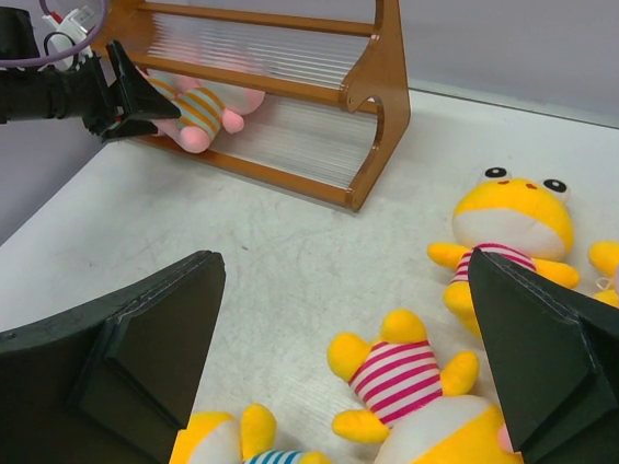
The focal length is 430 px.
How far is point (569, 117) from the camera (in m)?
0.604
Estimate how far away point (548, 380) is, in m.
0.094
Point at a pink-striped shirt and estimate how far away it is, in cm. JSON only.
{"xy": [396, 382], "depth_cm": 36.6}
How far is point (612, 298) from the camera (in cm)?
36.8
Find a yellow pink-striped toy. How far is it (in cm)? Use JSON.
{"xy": [420, 414], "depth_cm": 34.6}
